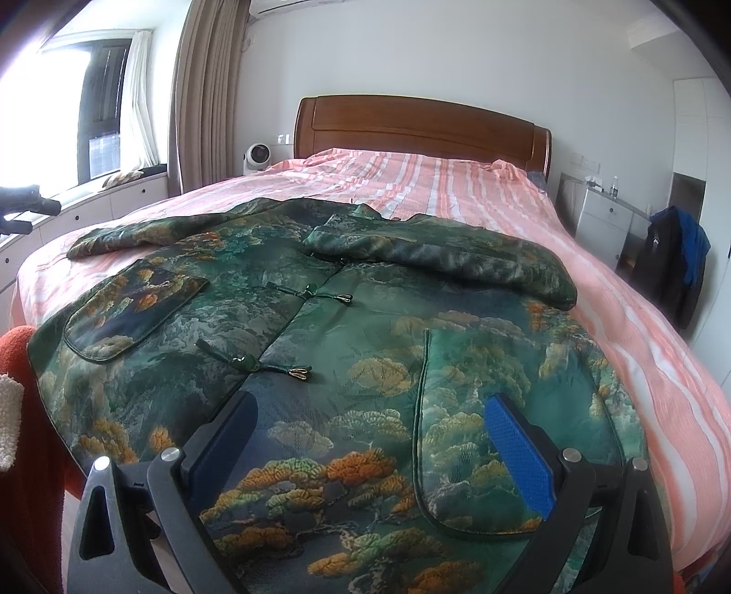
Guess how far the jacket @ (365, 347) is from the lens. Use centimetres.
18.7
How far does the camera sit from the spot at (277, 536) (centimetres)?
8.7
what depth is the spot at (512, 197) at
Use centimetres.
133.0
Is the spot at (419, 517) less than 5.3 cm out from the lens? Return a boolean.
False
